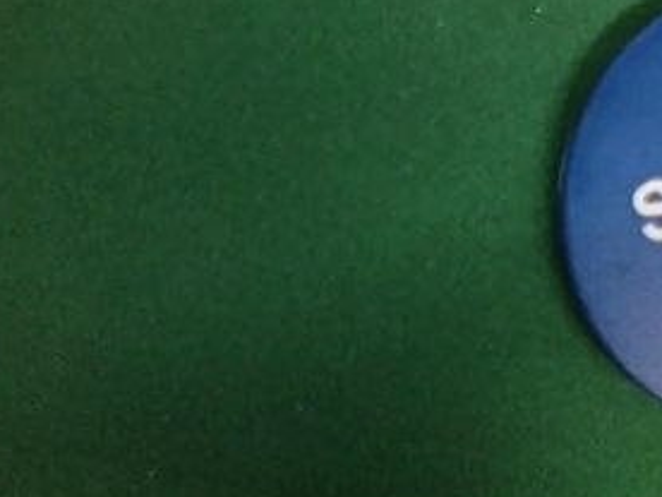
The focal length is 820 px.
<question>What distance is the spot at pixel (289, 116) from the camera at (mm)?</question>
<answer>85 mm</answer>
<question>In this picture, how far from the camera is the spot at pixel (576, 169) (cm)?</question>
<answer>8.0 cm</answer>
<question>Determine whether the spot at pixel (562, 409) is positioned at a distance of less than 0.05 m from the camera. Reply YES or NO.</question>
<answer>NO</answer>
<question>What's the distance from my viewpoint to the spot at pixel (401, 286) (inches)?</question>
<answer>3.4 in</answer>
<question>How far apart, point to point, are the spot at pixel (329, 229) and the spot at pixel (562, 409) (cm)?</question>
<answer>3.2 cm</answer>
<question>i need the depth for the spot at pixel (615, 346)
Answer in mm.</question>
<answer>82 mm</answer>
